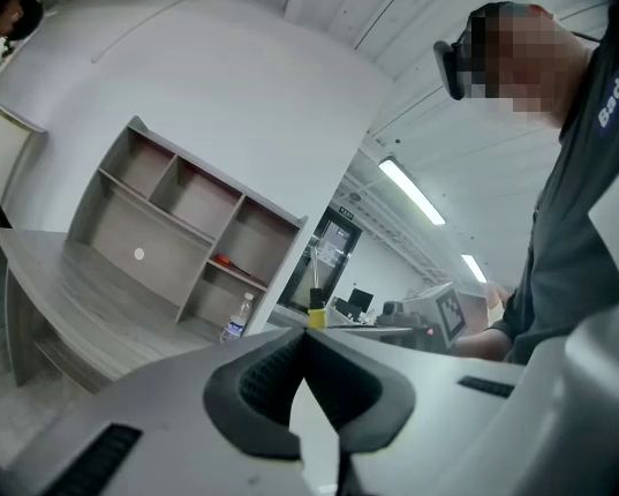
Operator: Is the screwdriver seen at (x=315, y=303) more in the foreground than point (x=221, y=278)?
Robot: Yep
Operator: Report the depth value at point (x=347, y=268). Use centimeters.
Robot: Point (x=347, y=268) is at a depth of 402.7 centimeters.
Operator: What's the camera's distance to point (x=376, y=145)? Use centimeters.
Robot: Relative to the camera, point (x=376, y=145) sits at a depth of 189.2 centimeters.
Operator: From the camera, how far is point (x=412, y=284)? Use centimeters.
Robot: From where the picture was taken, point (x=412, y=284) is about 468.8 centimeters away.
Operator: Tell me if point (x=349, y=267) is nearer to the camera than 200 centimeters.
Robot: Nope
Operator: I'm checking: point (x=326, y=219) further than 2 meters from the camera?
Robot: Yep
